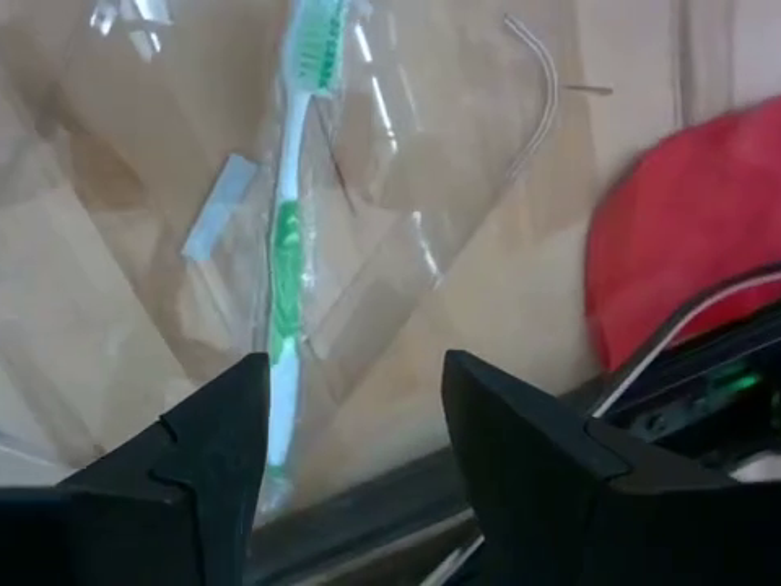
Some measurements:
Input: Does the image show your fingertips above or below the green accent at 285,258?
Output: below
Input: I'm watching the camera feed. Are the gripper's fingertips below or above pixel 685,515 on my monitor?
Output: above
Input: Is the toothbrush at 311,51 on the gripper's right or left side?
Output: left
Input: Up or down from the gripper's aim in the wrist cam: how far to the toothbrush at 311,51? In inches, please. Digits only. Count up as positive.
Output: 2.6
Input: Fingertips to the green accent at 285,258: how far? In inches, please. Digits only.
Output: 3.5
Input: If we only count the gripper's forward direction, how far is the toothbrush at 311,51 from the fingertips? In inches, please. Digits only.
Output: 3.3
